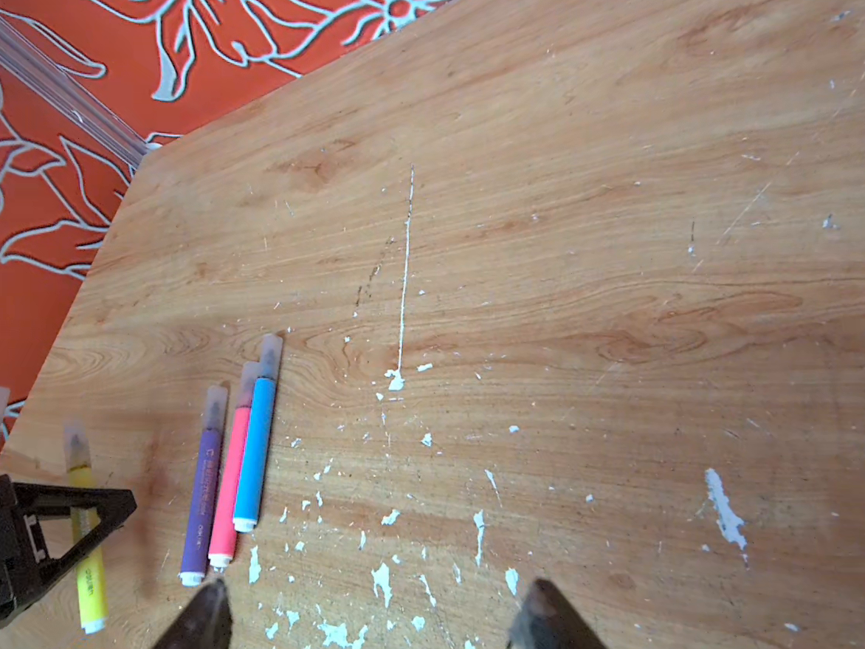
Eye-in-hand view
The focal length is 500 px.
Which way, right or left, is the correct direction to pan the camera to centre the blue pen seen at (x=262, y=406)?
Left
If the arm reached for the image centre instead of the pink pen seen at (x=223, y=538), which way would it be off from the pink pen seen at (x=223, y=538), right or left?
Right
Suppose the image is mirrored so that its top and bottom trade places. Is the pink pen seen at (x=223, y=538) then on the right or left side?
Left
